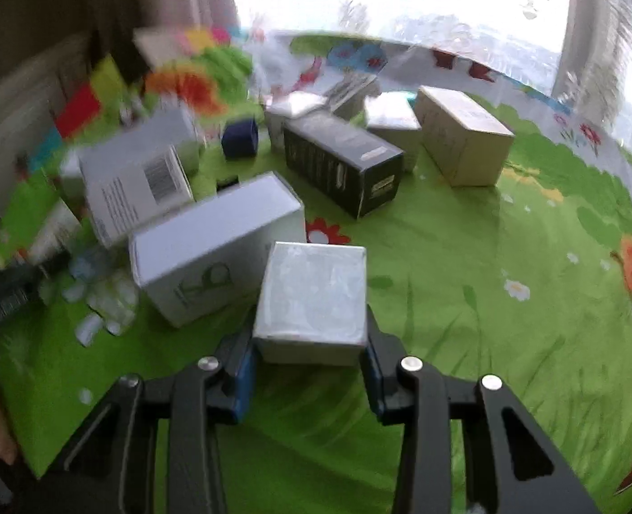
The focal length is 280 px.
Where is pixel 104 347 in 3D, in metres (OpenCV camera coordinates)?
(-0.121, 0.054, 0.118)

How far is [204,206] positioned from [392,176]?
0.372 feet

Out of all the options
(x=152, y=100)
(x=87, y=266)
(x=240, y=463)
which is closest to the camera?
(x=240, y=463)

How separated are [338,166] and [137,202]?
5.01 inches

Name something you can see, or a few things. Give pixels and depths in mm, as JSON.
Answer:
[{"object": "big white box", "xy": [217, 247], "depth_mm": 109}, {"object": "pale silvery box", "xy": [314, 301], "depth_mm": 99}, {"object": "black box", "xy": [343, 166], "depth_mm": 159}, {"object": "tan box", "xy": [464, 136], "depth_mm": 166}, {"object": "small blue cube", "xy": [240, 138], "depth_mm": 213}, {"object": "green cloth", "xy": [509, 364], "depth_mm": 107}]

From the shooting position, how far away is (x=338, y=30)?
374mm

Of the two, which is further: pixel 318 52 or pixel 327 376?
pixel 318 52

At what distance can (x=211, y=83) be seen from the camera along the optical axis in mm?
299

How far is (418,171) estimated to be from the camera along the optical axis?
0.206 meters

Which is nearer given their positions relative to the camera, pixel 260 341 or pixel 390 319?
pixel 260 341

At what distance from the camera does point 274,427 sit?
10.0 centimetres

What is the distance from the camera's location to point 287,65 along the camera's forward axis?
36.5 centimetres

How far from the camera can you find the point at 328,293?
100 mm

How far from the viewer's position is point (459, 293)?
0.136 metres

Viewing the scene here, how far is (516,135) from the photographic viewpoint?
0.249 metres

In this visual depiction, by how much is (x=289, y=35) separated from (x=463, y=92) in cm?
33.1

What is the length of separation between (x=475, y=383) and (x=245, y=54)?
1.545ft

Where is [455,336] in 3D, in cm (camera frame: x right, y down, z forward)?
(6.9, 4.0, 12.1)
